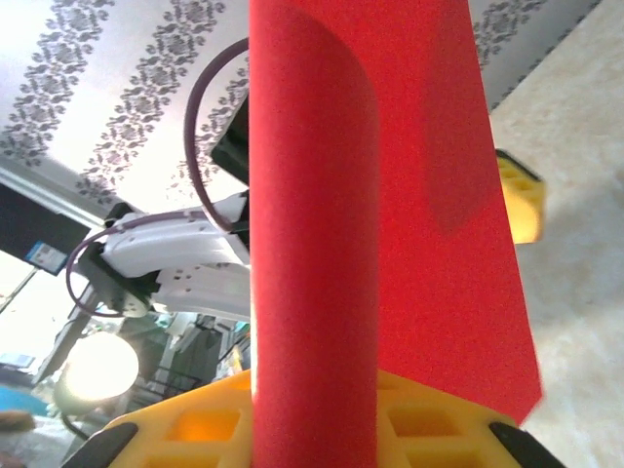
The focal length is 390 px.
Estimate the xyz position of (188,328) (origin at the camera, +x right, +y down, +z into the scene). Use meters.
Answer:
(-0.443, 0.322, 1.370)

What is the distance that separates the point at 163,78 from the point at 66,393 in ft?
1.97

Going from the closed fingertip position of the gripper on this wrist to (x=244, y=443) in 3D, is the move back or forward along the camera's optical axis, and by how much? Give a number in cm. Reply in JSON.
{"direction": "back", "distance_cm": 3.5}

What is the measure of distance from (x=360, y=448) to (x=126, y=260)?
42.6 centimetres

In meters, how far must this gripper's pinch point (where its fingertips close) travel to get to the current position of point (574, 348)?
0.37

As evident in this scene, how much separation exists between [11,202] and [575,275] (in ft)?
3.22

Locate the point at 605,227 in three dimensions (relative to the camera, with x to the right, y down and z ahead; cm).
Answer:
(30.4, -1.1, 39.3)

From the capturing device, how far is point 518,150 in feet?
1.81

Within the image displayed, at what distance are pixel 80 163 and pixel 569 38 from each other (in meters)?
0.86

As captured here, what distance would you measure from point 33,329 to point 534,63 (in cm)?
376.9

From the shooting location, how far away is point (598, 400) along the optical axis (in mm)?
324

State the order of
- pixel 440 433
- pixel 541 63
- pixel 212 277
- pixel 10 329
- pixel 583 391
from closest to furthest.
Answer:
pixel 440 433, pixel 583 391, pixel 212 277, pixel 541 63, pixel 10 329

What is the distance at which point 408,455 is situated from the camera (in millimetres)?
57

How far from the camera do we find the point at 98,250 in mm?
423

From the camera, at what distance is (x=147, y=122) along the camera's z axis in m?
0.68

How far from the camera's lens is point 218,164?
0.31 m

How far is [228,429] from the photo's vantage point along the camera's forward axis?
0.229 feet

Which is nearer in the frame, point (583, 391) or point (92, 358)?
point (583, 391)

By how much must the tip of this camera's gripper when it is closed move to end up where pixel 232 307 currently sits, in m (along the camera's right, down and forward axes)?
(-0.100, 0.051, 0.386)

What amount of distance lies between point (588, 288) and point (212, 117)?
588 millimetres

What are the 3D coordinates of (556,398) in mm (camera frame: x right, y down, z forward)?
(225, 148, 349)

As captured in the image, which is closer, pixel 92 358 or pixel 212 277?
pixel 212 277

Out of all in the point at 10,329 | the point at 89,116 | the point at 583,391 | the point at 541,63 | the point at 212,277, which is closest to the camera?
the point at 583,391

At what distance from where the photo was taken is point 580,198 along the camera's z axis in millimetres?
433

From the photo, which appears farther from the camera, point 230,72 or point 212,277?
point 230,72

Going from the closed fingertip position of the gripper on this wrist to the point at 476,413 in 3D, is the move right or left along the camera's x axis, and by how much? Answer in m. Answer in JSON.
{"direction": "right", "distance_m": 0.028}

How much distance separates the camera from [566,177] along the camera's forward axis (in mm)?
461
